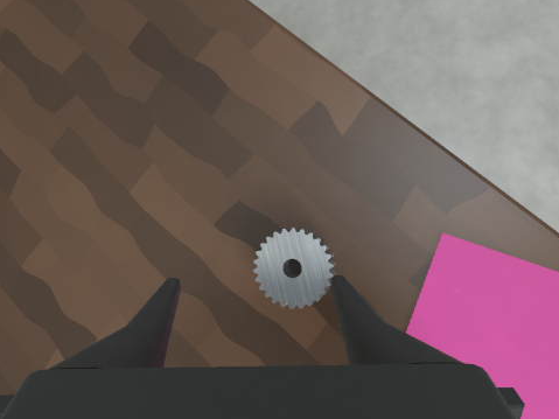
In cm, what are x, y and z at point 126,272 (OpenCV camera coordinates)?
(-8.1, 3.3, 23.2)

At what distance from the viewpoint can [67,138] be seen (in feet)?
0.793

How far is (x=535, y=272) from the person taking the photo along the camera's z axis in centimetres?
19.0

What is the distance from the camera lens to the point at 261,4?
956mm

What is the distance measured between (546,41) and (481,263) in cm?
82.8

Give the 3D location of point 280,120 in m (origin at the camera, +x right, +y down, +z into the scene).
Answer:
(0.000, -0.043, 0.216)

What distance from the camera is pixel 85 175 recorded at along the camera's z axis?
23.9 cm

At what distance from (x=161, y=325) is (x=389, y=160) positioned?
0.124 metres

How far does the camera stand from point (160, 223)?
0.749 feet

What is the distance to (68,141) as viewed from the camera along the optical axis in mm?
241

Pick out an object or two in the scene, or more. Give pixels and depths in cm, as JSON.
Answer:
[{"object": "gear", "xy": [280, 271], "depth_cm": 20.1}]

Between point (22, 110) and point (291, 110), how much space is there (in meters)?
0.157

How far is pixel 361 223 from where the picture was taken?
0.206 m

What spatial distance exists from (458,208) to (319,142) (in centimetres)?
6.8

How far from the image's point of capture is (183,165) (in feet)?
0.742
